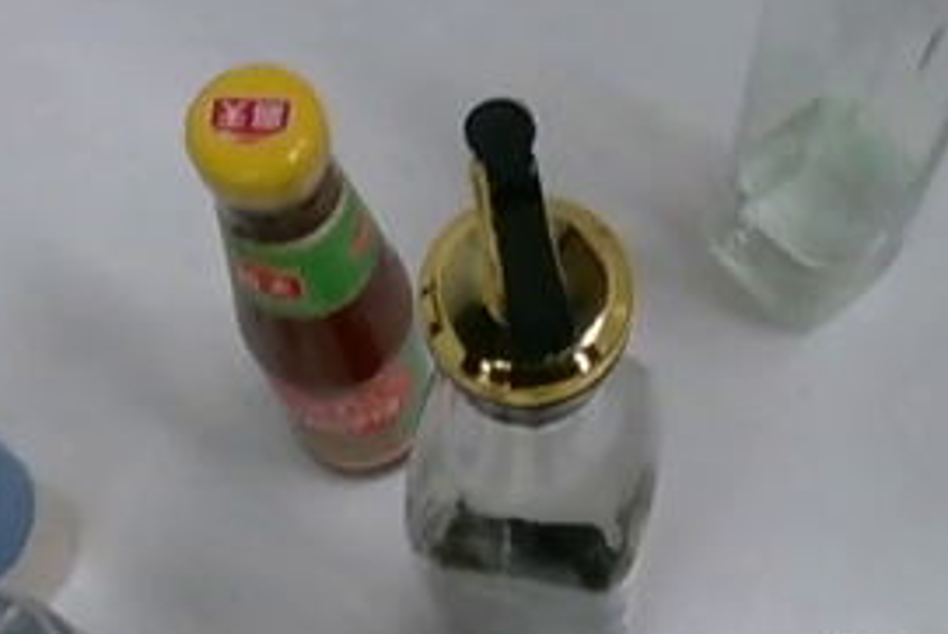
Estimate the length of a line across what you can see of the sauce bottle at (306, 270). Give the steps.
True span ~ 4.5 cm
Edge pixels: (235, 306), (379, 234)
Span in the image = sqrt((379 - 235)**2 + (306 - 234)**2) = 161 px
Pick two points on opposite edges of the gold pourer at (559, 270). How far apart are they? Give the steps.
True span ~ 3.2 cm
Edge pixels: (440, 234), (631, 292)
Span in the image = sqrt((631 - 440)**2 + (292 - 234)**2) = 200 px
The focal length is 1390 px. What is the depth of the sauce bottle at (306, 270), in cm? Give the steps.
Distance = focal length * true span / span in the image = 1390 * 4.5 / 161 = 38.9 cm
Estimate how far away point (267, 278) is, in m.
0.361
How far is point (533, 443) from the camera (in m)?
0.247
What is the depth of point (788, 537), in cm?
48.2
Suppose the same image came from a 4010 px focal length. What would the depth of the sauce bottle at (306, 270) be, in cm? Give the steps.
Distance = focal length * true span / span in the image = 4010 * 4.5 / 161 = 112.1 cm
